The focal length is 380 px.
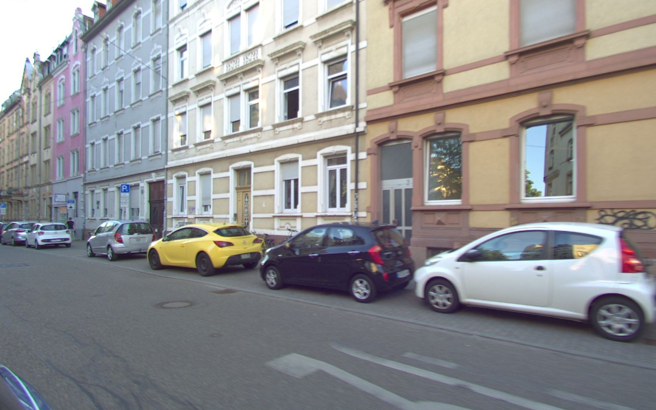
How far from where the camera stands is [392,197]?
11.9 m

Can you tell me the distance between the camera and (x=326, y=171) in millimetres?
13724

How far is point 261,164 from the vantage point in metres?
15.8

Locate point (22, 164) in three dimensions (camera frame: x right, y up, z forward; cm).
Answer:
(-3557, 454, 4370)

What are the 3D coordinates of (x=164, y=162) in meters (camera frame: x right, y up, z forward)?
(-9.33, 2.34, 21.37)

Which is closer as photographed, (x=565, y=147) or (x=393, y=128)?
(x=393, y=128)

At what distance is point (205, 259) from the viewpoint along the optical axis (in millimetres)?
10402

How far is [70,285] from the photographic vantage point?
28.9 feet

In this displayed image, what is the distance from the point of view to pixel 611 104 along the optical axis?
323 inches

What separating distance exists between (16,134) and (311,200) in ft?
168

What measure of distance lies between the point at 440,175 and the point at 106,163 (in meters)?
25.1

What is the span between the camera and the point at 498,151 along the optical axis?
9649 millimetres

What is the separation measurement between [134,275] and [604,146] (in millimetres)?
12679

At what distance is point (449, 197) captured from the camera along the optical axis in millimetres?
12732

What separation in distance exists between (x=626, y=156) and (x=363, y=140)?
6883 mm

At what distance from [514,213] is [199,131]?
50.4ft

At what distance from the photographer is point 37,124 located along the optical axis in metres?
39.6

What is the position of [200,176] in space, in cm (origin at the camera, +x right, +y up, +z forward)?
(-649, 140, 1909)

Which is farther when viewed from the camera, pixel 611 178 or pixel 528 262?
pixel 611 178

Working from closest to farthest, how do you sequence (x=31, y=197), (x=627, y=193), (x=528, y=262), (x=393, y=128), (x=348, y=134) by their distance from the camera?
(x=528, y=262), (x=627, y=193), (x=393, y=128), (x=348, y=134), (x=31, y=197)

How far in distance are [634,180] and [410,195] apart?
531 centimetres

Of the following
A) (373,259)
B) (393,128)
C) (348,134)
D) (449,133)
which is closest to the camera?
(373,259)

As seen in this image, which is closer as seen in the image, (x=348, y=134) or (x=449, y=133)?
(x=449, y=133)
